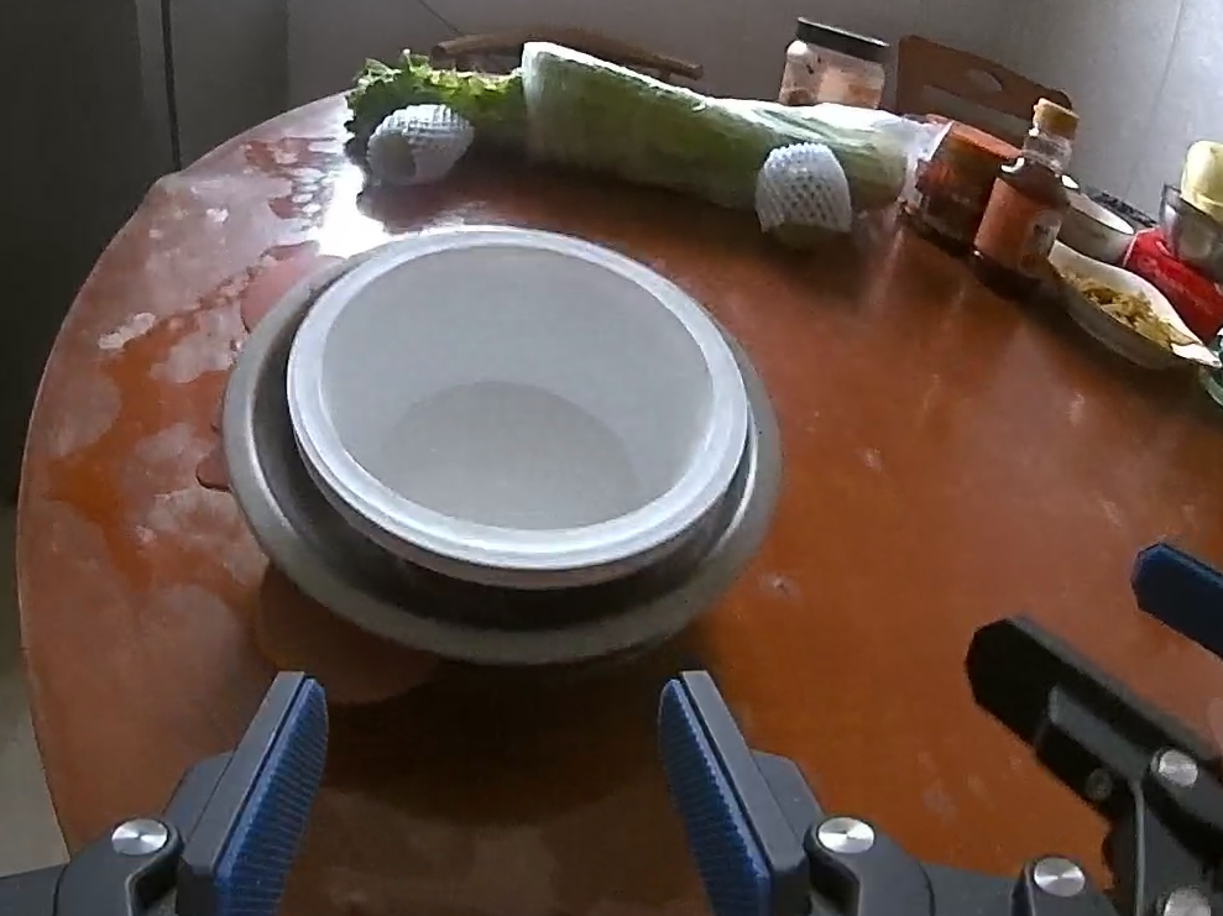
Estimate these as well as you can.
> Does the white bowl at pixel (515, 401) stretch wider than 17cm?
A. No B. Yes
A.
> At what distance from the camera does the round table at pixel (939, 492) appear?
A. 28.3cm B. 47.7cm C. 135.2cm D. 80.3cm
A.
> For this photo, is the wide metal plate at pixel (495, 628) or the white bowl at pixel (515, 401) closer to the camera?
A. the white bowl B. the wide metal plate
B.
